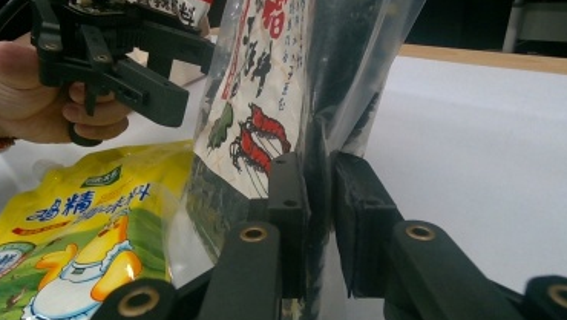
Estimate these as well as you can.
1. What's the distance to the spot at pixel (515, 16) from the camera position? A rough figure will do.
Close to 53 in.
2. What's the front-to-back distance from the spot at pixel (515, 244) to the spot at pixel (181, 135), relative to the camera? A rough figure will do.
It's 6 in deeper.
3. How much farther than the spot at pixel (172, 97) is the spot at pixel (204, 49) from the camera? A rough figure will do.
Looks like 2 in.
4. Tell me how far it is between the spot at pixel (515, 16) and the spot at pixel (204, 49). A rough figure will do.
I'd say 62 in.
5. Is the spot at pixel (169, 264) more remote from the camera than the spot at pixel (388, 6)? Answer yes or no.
yes
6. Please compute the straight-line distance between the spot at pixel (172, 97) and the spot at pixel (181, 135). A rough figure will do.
About 6 in.
